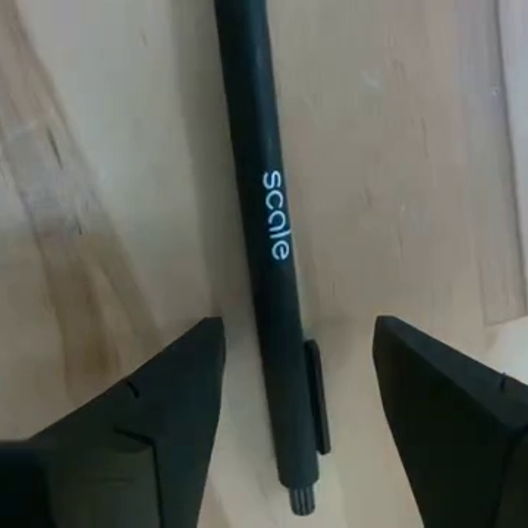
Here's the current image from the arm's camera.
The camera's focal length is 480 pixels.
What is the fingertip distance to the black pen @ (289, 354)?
approximately 0.9 cm
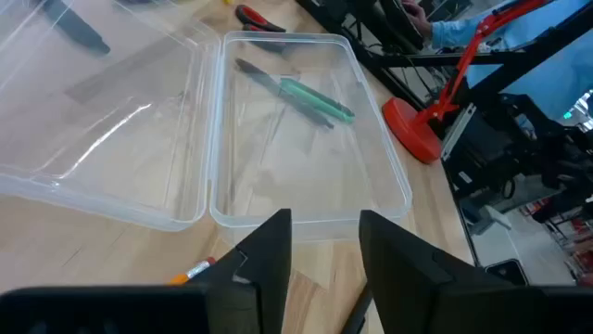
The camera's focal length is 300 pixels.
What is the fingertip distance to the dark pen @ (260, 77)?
approximately 27.4 cm
